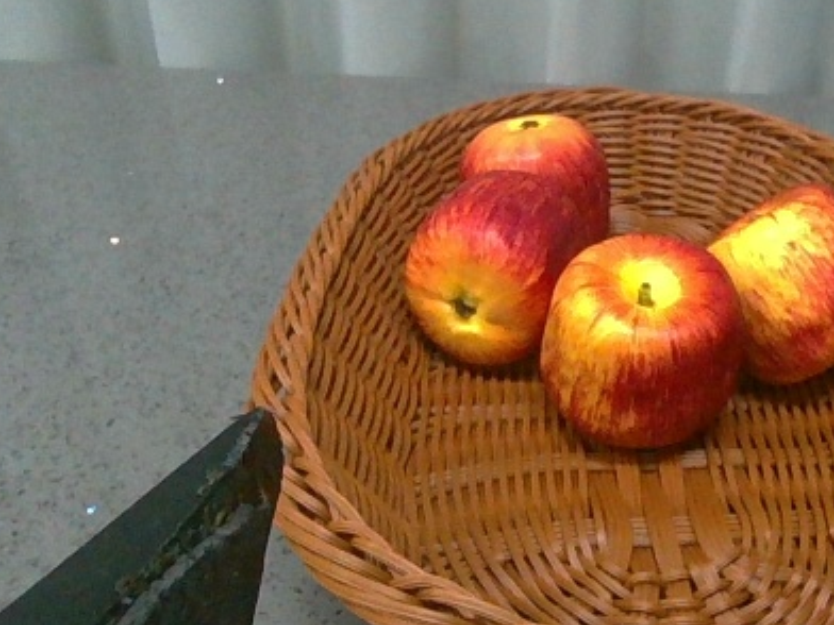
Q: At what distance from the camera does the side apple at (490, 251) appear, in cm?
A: Depth: 30.0 cm.
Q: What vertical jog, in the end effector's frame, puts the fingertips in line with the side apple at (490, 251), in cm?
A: The gripper's vertical error to the side apple at (490, 251), expressed in its own frame, is 8.3 cm down.
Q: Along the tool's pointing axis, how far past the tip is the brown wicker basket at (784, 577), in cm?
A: Around 9.0 cm to go.
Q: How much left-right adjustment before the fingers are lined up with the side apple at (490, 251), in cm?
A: Maybe 2.7 cm to the left.
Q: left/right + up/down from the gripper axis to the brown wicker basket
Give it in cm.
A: Translate 6.2 cm to the right and 14.1 cm down.
